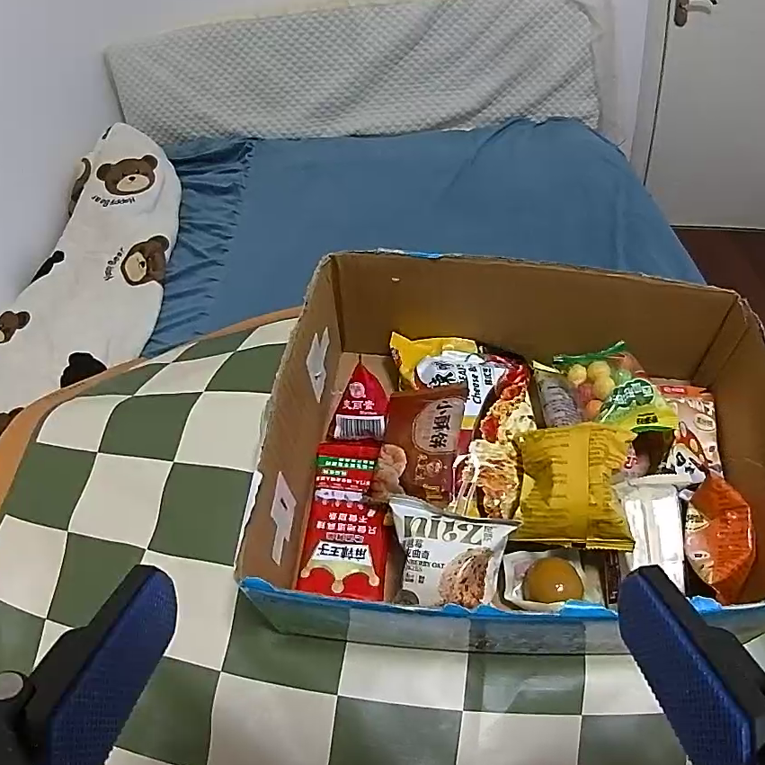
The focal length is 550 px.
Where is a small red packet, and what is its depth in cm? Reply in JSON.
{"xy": [363, 401], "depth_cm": 40.7}
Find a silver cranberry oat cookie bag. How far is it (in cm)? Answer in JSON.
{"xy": [453, 555], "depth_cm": 32.4}
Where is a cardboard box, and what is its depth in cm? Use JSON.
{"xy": [703, 336], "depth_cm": 41.8}
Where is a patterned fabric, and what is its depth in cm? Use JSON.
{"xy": [458, 60], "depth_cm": 144.9}
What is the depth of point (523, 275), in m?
0.397
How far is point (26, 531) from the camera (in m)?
0.383
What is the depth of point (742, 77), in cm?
149.1
